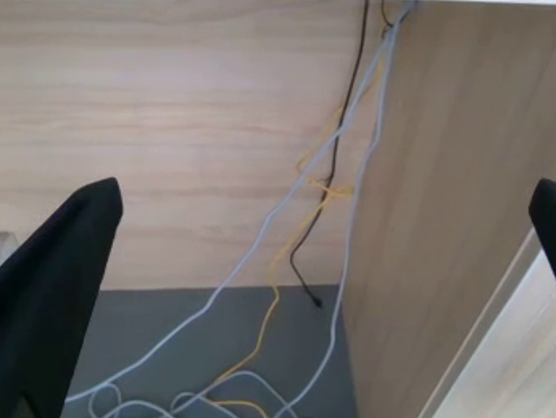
In camera coordinates, the point at [448, 60] has a depth of 59.7cm.
In camera coordinates, the point at [435, 73] has a depth of 63.2cm.
In camera coordinates, the point at [476, 373] has a depth of 57.3cm.
In camera coordinates, the point at [74, 150] has a depth of 91.2cm.
In camera coordinates, the point at [141, 326] has a depth of 112.4cm.
In camera coordinates, the point at [358, 392] has a depth of 102.6cm.
